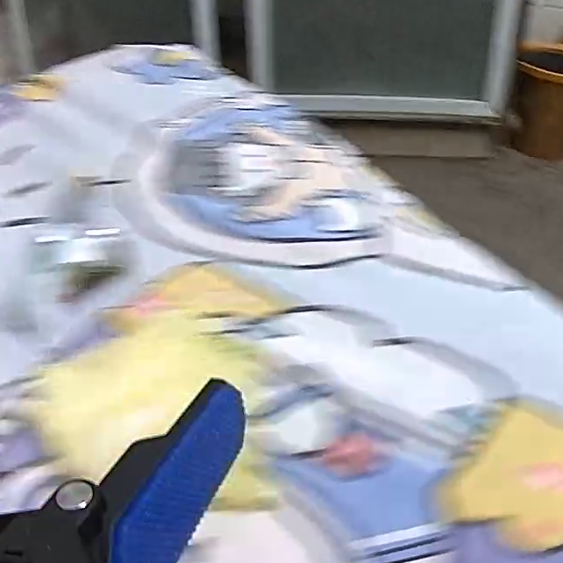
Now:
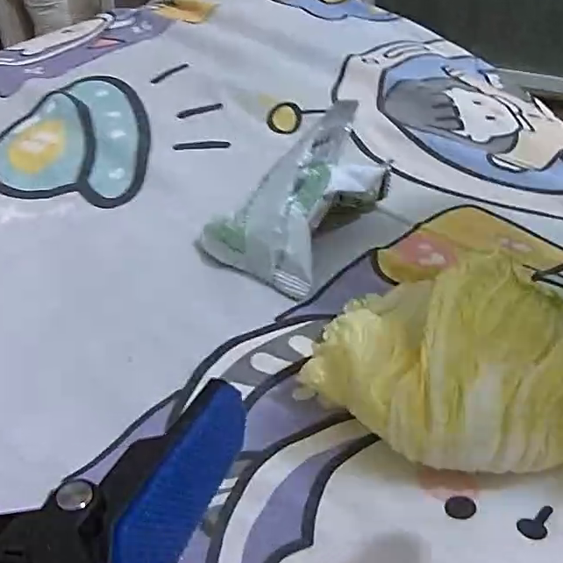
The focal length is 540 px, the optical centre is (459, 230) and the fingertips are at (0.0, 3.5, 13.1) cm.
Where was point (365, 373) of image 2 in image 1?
[48, 418]
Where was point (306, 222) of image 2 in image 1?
[55, 289]
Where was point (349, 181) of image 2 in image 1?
[87, 252]
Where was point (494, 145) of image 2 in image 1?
[240, 198]
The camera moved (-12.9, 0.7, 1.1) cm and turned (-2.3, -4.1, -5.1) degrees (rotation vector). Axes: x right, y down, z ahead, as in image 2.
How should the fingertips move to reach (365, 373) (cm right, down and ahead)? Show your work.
In image 1: (48, 418)
Lens distortion: too large to triangulate
Estimated depth ≈ 16.8 cm
Right of the camera ≈ -3.0 cm
Down from the camera ≈ 4.6 cm
From the fingertips = (right, down, depth) − fingertips = (-3.0, 4.6, 16.8) − (0.0, 3.5, 13.1) = (-3.0, 1.1, 3.7) cm
Would the fingertips close on that exact spot? no
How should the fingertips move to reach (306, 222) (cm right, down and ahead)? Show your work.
In image 1: (55, 289)
Lens distortion: too large to triangulate
Estimated depth ≈ 21.6 cm
Right of the camera ≈ -6.3 cm
Down from the camera ≈ -0.3 cm
From the fingertips = (right, down, depth) − fingertips = (-6.3, -0.3, 21.6) − (0.0, 3.5, 13.1) = (-6.3, -3.8, 8.5) cm
Would the fingertips close on that exact spot? no
